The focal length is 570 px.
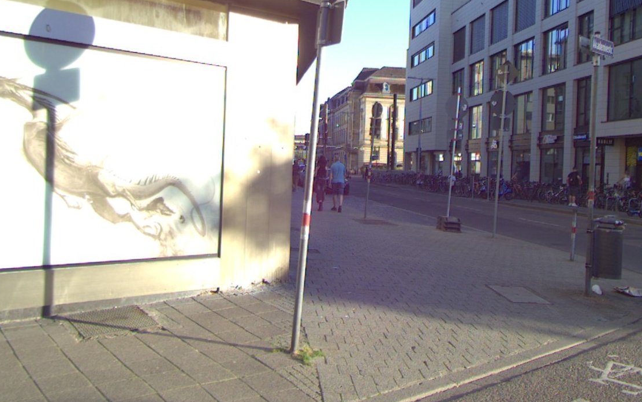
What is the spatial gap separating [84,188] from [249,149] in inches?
70.1

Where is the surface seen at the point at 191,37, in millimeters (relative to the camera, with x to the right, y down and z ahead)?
(-1310, -1586, 5638)

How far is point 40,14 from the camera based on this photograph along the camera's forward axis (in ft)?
15.6

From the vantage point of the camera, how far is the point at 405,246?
33.7ft

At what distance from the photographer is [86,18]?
16.5 ft

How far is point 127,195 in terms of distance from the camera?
5.42 metres

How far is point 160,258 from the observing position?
5.67 meters

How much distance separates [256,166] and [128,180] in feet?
4.77

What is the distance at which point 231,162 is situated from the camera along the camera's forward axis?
6098 millimetres

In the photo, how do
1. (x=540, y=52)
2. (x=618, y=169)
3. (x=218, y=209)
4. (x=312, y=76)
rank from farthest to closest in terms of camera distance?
(x=540, y=52) > (x=618, y=169) > (x=218, y=209) > (x=312, y=76)

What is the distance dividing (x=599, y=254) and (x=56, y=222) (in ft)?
20.6

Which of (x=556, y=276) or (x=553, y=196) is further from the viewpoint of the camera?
(x=553, y=196)

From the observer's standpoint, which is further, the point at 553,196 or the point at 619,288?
the point at 553,196

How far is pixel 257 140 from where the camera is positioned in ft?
20.6

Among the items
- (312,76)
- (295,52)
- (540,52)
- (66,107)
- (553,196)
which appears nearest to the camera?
(312,76)

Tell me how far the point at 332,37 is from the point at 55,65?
2516mm

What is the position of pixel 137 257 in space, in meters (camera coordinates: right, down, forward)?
(-1.80, 0.53, 5.55)

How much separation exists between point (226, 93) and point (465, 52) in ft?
193

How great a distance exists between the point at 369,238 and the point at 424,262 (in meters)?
2.42

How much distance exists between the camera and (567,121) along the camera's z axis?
41.4 metres

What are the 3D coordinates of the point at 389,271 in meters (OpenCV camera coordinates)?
(0.93, 0.92, 7.87)

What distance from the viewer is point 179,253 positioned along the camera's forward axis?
5821mm

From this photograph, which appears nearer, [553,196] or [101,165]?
[101,165]
